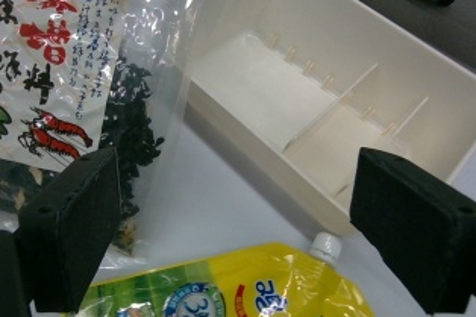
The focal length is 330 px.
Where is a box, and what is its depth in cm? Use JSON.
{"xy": [319, 84], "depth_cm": 34.0}
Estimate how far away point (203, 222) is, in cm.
25.9
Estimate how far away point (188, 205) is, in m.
0.27
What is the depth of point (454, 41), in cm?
136.2
